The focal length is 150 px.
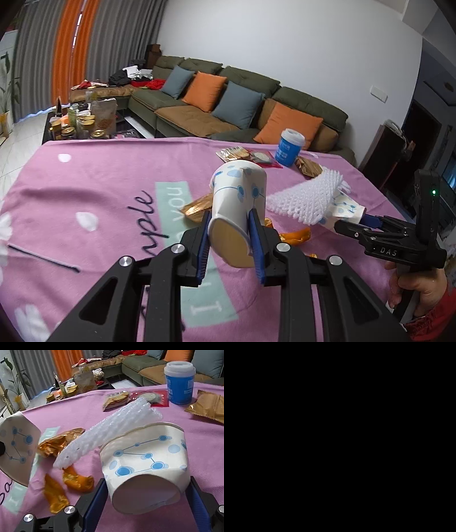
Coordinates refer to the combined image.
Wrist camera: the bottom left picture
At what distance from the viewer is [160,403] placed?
0.900 feet

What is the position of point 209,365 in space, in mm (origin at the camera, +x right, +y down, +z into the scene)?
(815, -689, 998)

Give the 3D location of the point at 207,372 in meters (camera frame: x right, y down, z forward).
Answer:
(0.811, -0.633, 1.029)

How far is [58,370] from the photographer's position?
3.263m

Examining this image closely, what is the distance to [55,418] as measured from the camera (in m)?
0.345

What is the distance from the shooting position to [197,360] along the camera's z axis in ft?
3.644

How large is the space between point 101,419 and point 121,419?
0.166m

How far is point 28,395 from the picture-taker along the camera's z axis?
3.315m

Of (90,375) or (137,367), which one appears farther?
(137,367)

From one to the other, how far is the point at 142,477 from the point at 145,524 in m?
0.070

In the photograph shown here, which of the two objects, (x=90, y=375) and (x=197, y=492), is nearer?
(x=197, y=492)

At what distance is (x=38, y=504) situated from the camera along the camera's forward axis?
180mm

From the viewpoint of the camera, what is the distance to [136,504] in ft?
0.329

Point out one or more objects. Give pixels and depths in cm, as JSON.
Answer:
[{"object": "white label", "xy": [189, 385], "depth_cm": 23.0}, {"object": "wide paper cup", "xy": [144, 462], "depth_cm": 9.8}]

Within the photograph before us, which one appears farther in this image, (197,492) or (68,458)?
(68,458)

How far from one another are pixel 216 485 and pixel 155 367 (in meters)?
1.604

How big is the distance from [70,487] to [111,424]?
4.26 inches

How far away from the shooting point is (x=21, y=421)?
171 millimetres
